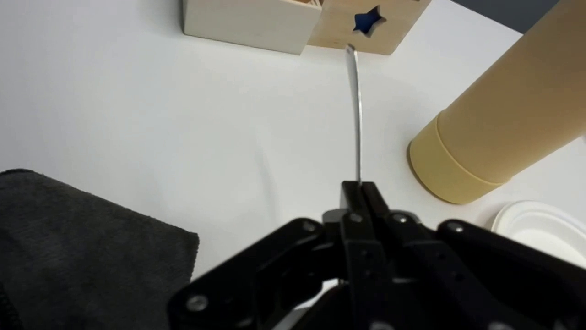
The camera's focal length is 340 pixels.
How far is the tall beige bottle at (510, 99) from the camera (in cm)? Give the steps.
Real size ≈ 8.5 cm
Opposite edges: (485, 72), (557, 148)
Size in pixels = √((557 - 485)² + (148 - 72)²) = 105 px
Distance = focal length · real size / size in pixels = 340 · 8.5 / 105 = 27.5 cm
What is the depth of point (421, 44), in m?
0.527
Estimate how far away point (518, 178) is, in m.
0.430
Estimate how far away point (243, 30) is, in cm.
35.2
